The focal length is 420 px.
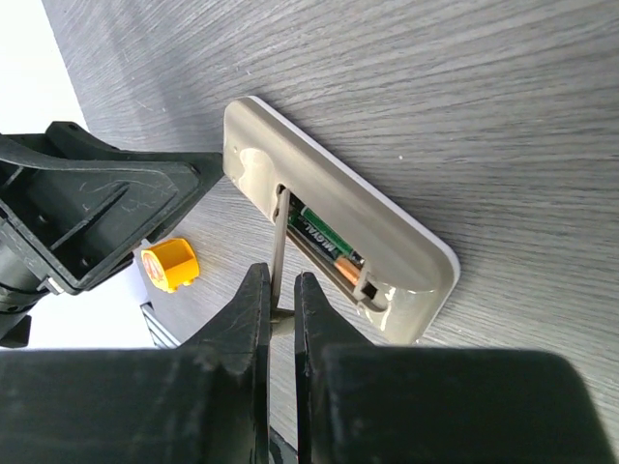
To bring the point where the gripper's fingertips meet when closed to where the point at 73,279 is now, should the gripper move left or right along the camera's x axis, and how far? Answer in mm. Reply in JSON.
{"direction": "left", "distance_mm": 106}

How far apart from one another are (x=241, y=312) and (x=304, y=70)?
0.113 m

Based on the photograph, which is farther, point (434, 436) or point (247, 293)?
point (247, 293)

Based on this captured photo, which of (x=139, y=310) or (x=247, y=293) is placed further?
(x=139, y=310)

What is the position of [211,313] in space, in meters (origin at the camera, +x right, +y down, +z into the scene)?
(-0.094, 0.078, 0.398)

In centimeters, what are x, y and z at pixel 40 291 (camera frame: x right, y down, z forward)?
(-16.3, 3.6, 24.5)

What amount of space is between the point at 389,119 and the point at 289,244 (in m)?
0.104

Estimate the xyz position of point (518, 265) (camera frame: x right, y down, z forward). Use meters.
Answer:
(0.064, 0.010, 0.129)

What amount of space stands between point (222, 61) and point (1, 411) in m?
0.215

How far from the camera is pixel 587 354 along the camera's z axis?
12.2cm

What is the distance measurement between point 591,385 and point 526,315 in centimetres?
2.5

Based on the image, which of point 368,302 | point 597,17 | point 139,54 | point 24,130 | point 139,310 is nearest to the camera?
point 597,17

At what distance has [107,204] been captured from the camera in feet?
0.660

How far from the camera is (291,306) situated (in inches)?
4.17

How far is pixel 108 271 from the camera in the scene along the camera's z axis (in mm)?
207

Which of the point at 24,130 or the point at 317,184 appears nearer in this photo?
the point at 317,184

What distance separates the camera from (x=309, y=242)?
7.00 inches

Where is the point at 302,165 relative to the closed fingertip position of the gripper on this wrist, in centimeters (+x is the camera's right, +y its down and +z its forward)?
(0.5, -4.4, 1.8)

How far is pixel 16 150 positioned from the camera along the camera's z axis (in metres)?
0.196

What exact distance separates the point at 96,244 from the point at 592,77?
0.210 metres

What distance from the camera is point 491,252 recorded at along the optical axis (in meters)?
0.135

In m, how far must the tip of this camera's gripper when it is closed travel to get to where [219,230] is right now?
0.167

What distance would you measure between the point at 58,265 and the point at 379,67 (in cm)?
17.2

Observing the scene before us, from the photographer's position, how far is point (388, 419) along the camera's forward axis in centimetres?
3.1

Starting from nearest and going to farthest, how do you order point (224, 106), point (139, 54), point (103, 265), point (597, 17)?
1. point (597, 17)
2. point (103, 265)
3. point (224, 106)
4. point (139, 54)

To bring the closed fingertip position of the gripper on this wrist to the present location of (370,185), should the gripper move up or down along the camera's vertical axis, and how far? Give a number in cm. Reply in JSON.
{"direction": "up", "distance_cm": 3.5}

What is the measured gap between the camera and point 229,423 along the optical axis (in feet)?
0.143
